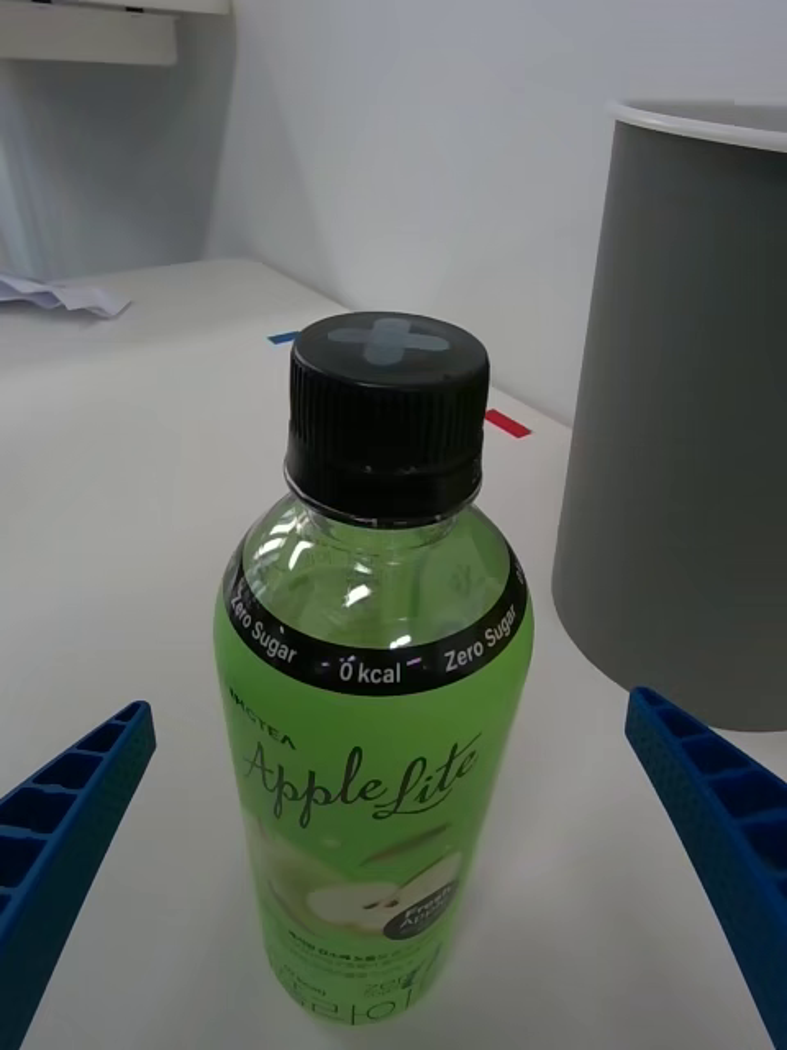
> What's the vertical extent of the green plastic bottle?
0.207 m.
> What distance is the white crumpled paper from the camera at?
0.636 m.
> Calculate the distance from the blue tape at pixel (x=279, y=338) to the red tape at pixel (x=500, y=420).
0.244 m.
